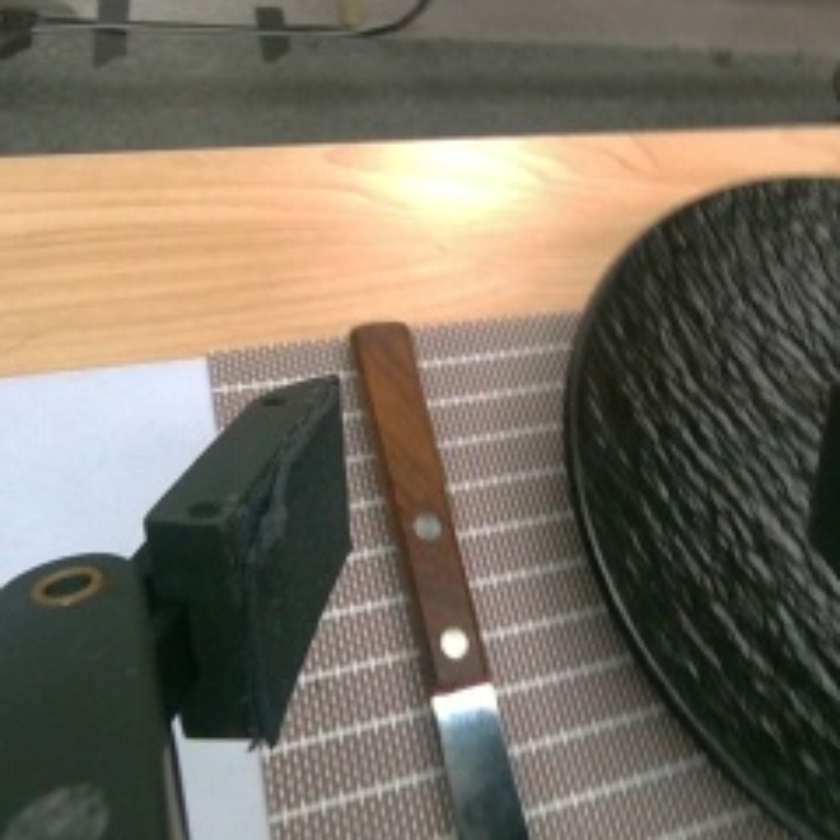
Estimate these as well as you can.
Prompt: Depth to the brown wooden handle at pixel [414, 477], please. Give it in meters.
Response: Close to 0.181 m.

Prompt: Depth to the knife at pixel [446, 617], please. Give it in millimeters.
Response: It's 165 mm away.

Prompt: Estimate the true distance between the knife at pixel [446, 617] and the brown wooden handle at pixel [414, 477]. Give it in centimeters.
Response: Roughly 3.4 cm in a straight line.

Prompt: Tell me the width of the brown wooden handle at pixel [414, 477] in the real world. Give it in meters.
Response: Approximately 0.014 m.

